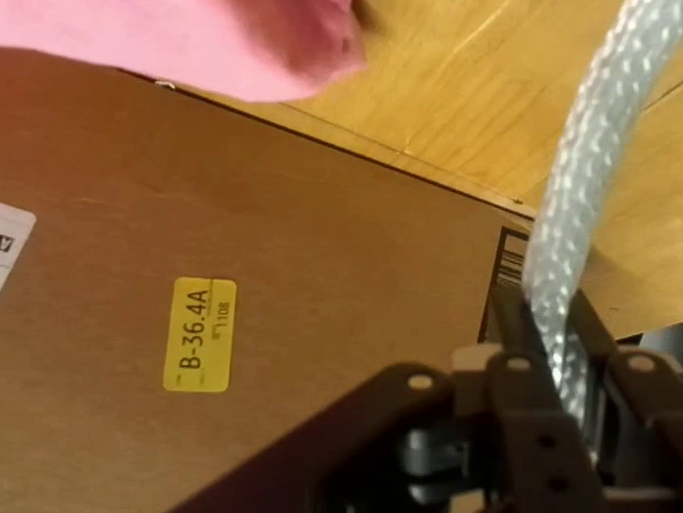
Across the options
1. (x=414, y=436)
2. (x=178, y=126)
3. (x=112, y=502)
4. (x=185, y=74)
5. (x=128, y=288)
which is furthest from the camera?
(x=178, y=126)

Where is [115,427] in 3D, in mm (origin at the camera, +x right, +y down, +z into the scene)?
(-87, 66, 283)

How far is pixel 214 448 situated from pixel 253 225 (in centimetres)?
9.7

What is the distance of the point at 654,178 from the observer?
288 millimetres

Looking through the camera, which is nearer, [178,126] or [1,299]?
[1,299]

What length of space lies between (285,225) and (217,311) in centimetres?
5.0

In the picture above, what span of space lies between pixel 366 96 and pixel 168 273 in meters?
0.11

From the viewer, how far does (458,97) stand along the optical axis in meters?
0.28

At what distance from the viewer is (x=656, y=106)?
0.25 m

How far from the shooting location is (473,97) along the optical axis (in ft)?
0.91

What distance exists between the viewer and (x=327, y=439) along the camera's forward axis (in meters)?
0.11

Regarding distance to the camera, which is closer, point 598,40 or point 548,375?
point 548,375

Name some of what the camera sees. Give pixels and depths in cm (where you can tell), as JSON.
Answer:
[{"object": "cardboard box", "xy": [334, 255], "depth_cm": 32.5}, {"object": "thick white braided cord", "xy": [591, 130]}]

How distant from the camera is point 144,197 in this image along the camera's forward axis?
1.035ft

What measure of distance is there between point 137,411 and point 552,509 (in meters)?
0.23

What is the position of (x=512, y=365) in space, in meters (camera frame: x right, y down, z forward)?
(0.031, 0.020, 0.125)

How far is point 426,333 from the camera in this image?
1.059 ft

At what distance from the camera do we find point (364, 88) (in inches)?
11.52
